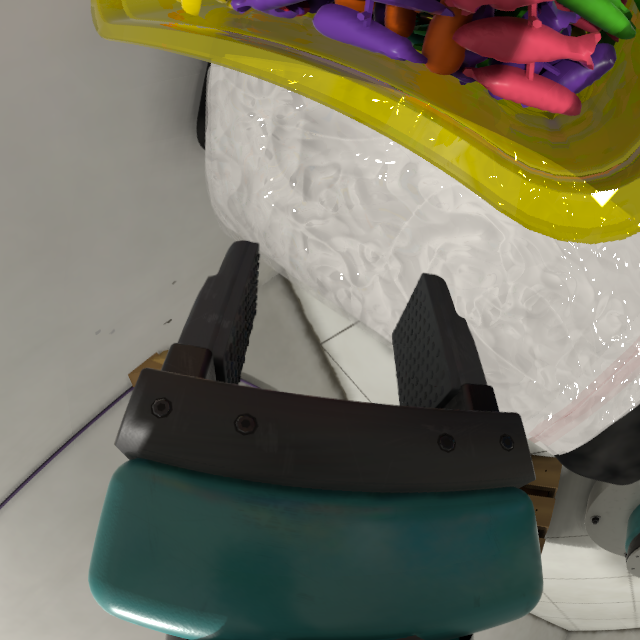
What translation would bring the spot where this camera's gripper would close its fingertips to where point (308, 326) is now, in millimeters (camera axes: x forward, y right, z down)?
(529, -29, 24)

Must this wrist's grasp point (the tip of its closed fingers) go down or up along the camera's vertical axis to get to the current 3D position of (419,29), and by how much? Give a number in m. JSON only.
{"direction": "up", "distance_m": 0.090}

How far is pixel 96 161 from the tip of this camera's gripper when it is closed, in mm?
173

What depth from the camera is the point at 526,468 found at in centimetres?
6.2

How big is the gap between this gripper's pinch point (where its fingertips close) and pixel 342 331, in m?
0.487

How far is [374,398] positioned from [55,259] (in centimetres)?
62.1

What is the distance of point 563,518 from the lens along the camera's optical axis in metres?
0.523

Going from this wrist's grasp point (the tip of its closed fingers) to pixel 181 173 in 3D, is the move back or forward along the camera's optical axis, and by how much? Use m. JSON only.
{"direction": "forward", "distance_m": 0.100}

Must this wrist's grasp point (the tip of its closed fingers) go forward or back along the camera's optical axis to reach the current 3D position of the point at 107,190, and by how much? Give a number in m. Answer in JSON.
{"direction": "forward", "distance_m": 0.049}

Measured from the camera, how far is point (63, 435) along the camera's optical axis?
1.010ft

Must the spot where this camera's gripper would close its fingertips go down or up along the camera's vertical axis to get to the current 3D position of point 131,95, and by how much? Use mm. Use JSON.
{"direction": "up", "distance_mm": 124}

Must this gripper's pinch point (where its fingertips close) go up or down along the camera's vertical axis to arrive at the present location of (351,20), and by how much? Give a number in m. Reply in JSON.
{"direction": "up", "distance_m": 0.069}

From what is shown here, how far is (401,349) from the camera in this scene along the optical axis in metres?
0.131

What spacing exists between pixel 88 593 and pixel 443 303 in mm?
612

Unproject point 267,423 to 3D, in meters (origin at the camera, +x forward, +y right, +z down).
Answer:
(0.062, -0.010, 0.020)

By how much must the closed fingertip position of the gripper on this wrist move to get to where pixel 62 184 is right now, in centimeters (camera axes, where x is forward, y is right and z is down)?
(1.3, -16.3, -7.2)

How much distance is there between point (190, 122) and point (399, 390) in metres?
0.226

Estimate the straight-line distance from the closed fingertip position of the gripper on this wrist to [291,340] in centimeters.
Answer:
50.1

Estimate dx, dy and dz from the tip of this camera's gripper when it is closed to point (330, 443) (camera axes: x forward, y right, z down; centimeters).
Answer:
(-6.9, -0.3, 3.5)

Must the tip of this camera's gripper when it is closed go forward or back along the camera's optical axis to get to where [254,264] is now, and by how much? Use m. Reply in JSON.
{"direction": "back", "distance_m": 0.020}
